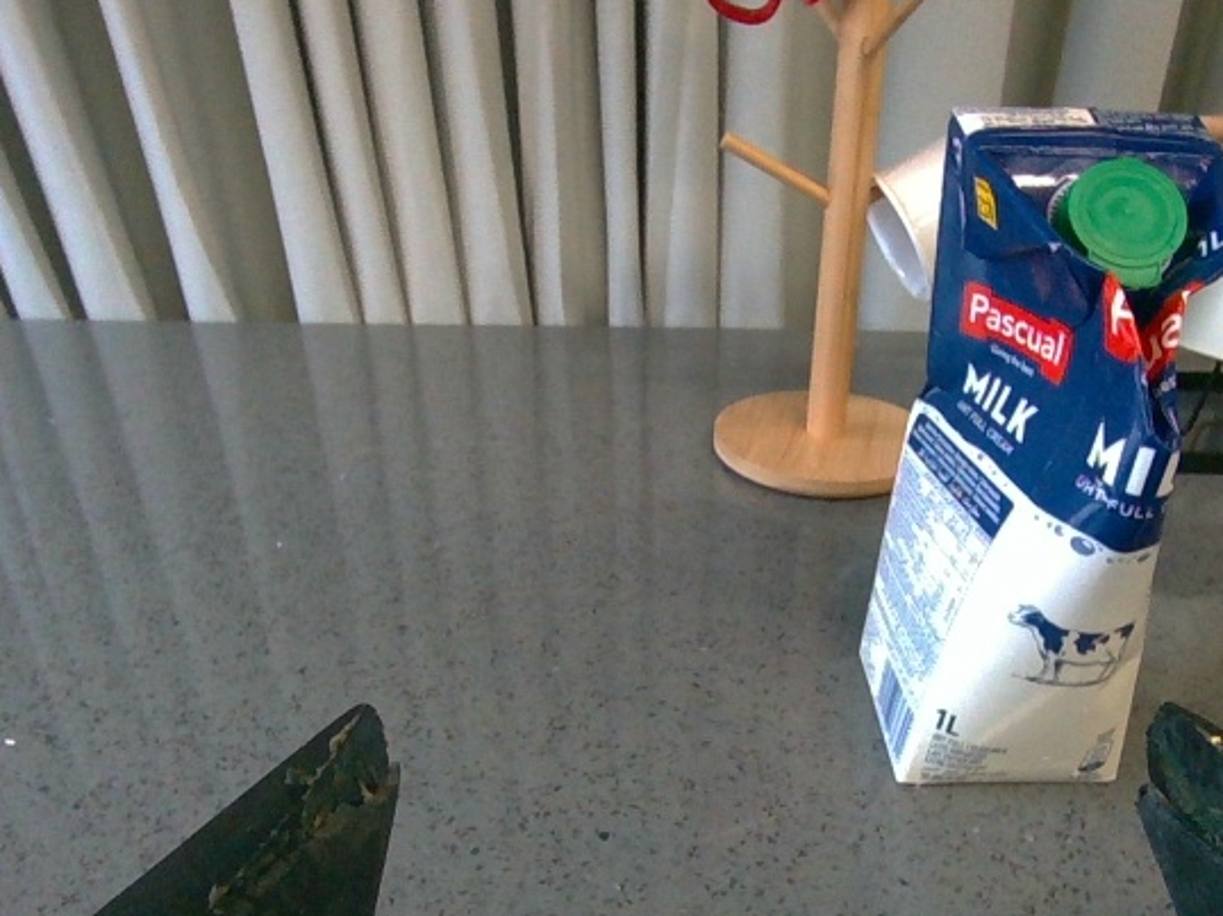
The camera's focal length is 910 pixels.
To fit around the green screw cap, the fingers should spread 29 mm.
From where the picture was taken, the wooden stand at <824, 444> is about 505 mm away.
